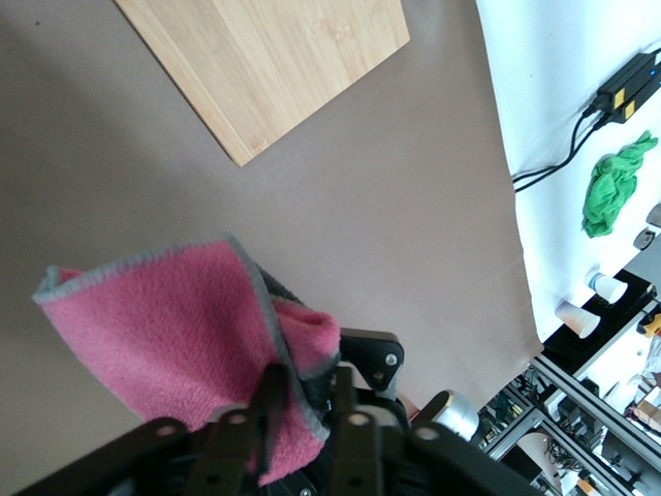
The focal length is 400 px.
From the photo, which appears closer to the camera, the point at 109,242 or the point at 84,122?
the point at 84,122

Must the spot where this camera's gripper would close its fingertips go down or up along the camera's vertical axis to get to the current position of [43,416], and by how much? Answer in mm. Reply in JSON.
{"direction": "down", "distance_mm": 129}

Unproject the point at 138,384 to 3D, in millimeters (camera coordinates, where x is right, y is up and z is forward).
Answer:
(-78, -53, 158)

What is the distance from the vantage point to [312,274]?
0.571 meters

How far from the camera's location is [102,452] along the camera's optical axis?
10.3 centimetres

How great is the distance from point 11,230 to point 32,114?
107 millimetres

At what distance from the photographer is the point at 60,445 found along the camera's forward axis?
493 mm

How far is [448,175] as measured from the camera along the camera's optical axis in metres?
0.616

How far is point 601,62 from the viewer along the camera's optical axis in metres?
0.679

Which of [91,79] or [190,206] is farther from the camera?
[190,206]

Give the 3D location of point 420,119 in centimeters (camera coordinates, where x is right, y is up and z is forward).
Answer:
(11.6, 17.7, 53.1)

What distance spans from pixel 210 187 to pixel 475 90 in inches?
15.31

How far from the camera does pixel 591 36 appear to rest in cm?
63.1

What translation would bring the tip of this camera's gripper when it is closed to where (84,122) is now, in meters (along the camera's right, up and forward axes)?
(-0.203, 0.173, 0.175)

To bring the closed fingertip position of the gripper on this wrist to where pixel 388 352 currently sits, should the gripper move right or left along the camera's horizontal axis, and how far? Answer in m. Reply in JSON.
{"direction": "right", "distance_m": 0.043}

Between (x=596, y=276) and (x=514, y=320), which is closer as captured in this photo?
(x=514, y=320)

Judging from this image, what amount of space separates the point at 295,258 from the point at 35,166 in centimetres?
29.8

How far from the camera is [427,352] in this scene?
86.7 centimetres

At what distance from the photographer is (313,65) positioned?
1.346 feet

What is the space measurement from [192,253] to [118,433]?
499 millimetres

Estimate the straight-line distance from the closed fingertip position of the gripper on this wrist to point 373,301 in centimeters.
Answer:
51.7

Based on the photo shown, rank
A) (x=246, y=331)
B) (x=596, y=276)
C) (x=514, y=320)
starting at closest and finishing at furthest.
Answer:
(x=246, y=331)
(x=514, y=320)
(x=596, y=276)

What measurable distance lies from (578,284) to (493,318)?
0.374 m

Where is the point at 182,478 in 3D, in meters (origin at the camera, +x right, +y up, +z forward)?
(-0.041, -0.061, 0.107)

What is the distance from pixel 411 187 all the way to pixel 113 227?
391 millimetres

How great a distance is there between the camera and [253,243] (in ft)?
1.613

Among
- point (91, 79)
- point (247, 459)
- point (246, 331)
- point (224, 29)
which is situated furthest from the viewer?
point (224, 29)
